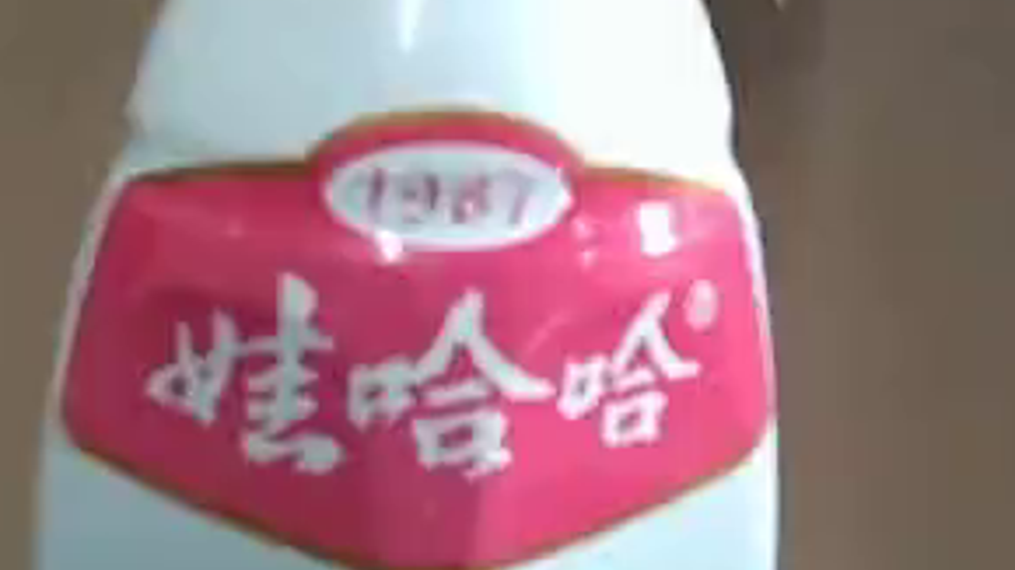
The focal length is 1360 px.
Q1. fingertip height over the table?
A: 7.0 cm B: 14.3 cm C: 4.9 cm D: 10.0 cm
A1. D

